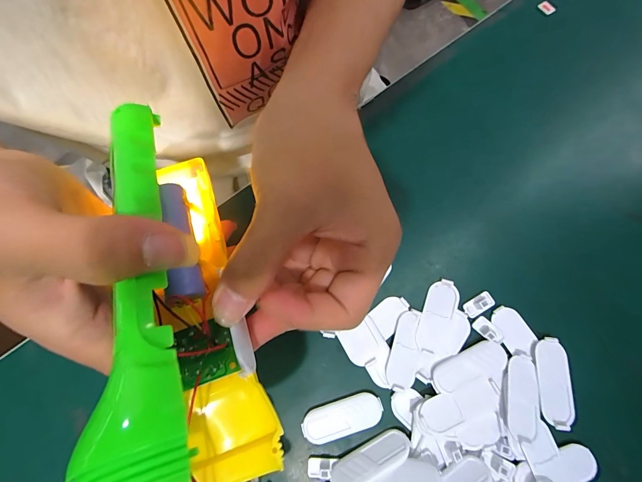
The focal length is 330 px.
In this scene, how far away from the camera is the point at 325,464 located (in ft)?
0.644

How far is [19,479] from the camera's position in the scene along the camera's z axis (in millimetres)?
203

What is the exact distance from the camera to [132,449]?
88 mm

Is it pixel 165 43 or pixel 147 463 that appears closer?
pixel 147 463

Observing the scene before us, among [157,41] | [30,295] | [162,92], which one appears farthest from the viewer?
[162,92]

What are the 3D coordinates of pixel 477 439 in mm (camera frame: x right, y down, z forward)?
(91, 115, 192)

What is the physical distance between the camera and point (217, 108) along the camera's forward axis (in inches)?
9.30

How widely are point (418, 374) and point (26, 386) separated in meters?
0.251

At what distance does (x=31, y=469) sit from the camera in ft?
0.666

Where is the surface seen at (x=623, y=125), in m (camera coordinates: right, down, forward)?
(0.234, -0.089, 0.255)

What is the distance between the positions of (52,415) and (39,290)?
14.8 centimetres

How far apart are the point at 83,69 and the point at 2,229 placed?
13.9cm

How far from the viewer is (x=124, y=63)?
7.49 inches

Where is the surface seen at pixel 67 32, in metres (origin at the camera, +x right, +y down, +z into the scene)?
(-0.127, -0.104, 0.165)

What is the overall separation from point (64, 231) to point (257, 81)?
0.572ft

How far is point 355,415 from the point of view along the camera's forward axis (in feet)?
0.671

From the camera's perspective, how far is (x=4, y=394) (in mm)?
213

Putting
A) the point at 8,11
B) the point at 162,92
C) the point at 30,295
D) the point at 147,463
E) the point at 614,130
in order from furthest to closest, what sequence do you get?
the point at 614,130 → the point at 162,92 → the point at 8,11 → the point at 30,295 → the point at 147,463

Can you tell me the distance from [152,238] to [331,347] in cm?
14.3

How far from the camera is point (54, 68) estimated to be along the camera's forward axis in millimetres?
183

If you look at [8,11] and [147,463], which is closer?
[147,463]

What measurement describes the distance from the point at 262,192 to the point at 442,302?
149mm

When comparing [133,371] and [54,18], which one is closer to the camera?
[133,371]
